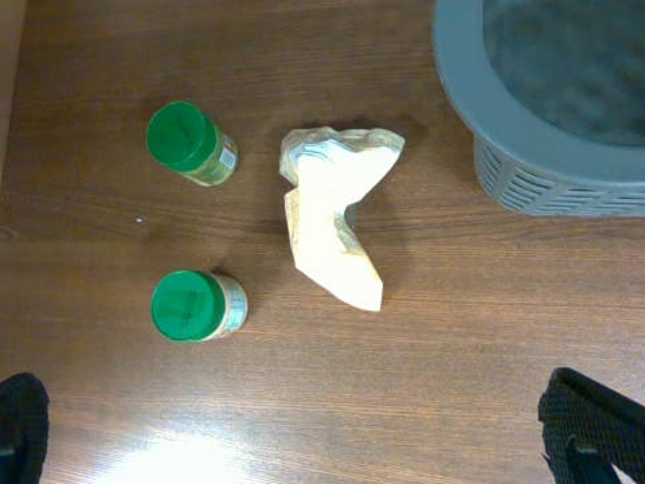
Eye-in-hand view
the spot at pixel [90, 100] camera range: 56.5 centimeters
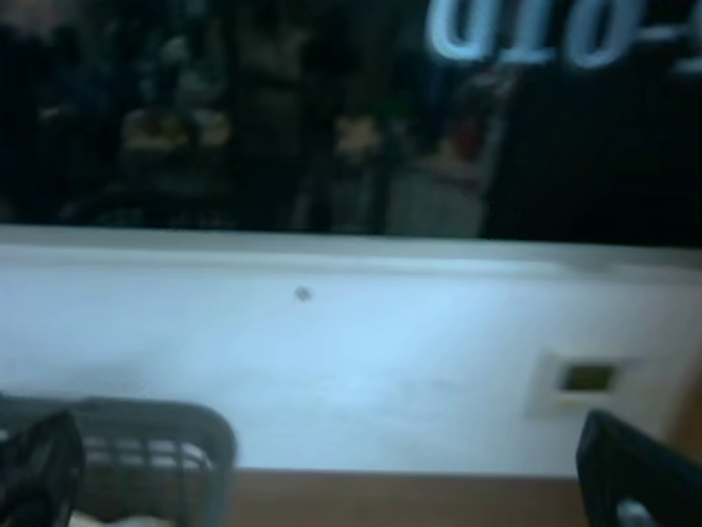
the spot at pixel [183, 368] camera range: 66.3 centimeters
